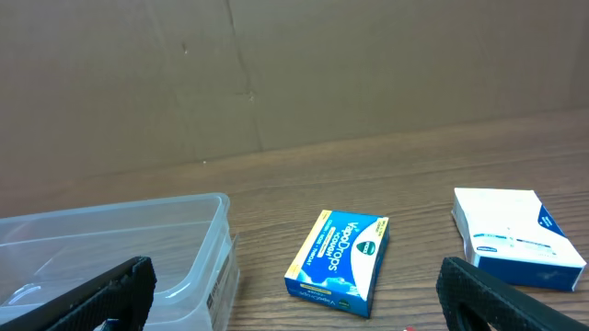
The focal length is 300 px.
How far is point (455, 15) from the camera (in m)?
0.512
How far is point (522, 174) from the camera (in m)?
0.418
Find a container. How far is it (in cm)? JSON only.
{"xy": [62, 246], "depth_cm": 34.9}
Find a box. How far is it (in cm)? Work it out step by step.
Position in the image: (332, 274)
Edge pixels: (301, 248), (378, 267)
Apparent span = sqrt((378 - 301)**2 + (267 - 248)**2) = 79 px
Physical span ~ 8.0 cm
Distance = focal length * physical span / apparent span = 300 * 8.0 / 79 = 30.4 cm
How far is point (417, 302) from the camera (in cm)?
27.4
